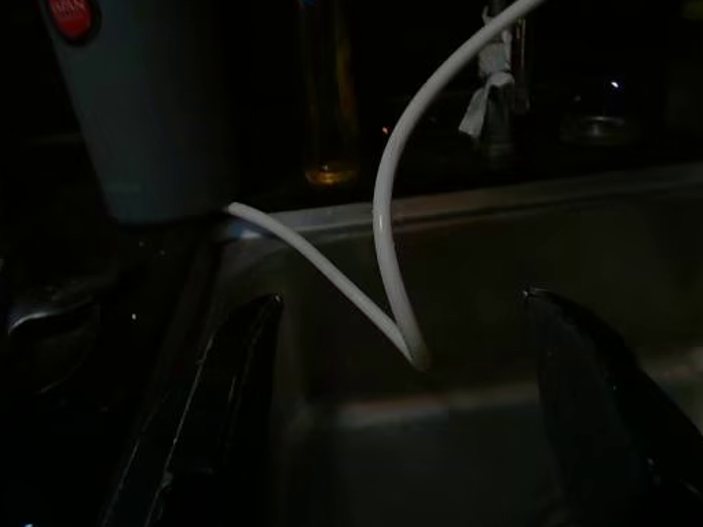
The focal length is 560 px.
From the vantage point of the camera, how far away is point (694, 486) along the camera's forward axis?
2.48 inches

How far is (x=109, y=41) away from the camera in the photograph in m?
0.354

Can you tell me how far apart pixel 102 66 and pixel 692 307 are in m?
0.527

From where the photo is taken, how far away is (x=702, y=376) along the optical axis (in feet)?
1.688

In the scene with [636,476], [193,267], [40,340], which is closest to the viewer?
[636,476]

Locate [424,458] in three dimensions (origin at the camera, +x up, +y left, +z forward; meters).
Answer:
(-0.164, -0.061, 0.479)

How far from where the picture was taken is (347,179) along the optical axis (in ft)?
1.584

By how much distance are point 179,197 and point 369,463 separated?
0.266 meters

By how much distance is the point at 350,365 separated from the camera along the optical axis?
48.5cm

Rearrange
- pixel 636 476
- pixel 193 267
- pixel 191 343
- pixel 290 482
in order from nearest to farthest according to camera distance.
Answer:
pixel 636 476
pixel 191 343
pixel 193 267
pixel 290 482

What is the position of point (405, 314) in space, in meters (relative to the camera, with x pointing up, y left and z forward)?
(-0.027, -0.029, 0.308)

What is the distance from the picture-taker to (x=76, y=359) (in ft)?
0.854

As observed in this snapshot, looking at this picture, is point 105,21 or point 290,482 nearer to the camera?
point 105,21

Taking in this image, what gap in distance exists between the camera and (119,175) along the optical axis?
1.320 ft

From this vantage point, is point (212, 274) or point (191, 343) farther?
point (212, 274)

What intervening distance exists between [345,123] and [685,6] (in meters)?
0.334

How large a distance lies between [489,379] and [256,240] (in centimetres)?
25.1

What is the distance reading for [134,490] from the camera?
62 millimetres

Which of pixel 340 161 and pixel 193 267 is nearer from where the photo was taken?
pixel 193 267

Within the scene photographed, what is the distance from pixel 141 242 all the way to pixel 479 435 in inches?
12.78

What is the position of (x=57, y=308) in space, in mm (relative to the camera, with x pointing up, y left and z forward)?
(-22, 144, 276)

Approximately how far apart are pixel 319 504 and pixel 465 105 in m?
0.374

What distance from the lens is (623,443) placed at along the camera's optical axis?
70 mm
